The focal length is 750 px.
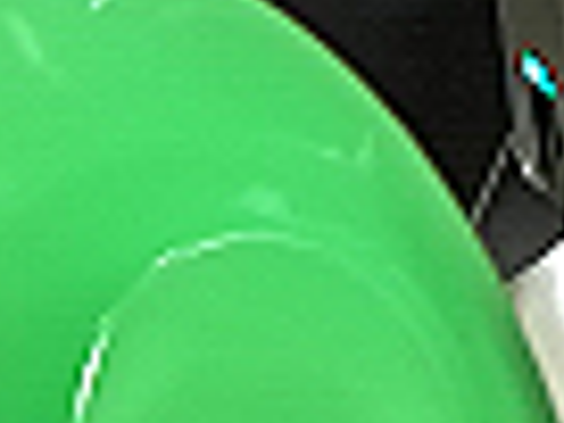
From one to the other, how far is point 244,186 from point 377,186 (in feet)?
0.156

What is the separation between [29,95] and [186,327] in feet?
0.223

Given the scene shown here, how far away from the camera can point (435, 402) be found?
0.156 meters

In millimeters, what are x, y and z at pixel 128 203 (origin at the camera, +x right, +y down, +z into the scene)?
(-38, -2, 197)

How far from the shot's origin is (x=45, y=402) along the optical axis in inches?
7.99

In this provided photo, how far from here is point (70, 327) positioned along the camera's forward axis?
7.98 inches

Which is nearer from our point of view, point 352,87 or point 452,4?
point 352,87

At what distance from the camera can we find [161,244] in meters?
0.197

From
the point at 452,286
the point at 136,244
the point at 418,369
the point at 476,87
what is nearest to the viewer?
the point at 452,286

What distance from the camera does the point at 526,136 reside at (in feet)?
1.535

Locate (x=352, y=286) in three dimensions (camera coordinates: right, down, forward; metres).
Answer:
(0.017, 0.017, 0.173)

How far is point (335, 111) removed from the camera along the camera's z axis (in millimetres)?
150

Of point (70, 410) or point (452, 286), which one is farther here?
point (70, 410)

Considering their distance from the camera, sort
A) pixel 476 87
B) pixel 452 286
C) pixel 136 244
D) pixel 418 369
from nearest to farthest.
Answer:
pixel 452 286 → pixel 418 369 → pixel 136 244 → pixel 476 87

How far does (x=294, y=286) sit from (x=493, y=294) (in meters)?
0.071

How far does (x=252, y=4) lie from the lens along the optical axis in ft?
0.500

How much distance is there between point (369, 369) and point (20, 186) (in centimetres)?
9.8

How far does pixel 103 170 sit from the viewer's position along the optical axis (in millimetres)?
195

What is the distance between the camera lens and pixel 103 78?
18.6 centimetres

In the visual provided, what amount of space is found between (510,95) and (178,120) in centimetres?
33.1

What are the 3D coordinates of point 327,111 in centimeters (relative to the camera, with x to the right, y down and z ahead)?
(1.0, -2.0, 15.2)

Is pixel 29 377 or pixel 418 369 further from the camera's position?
pixel 29 377

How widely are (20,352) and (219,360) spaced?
52 millimetres
